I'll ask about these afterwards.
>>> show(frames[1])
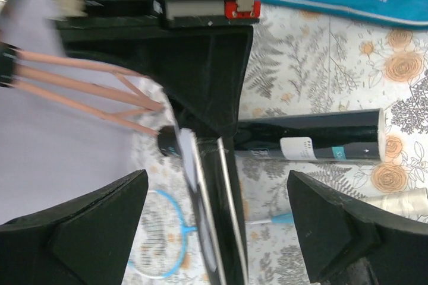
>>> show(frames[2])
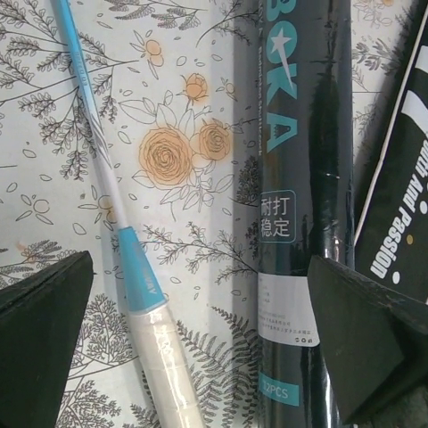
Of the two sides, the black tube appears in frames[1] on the right.
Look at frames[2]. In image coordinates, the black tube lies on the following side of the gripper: right.
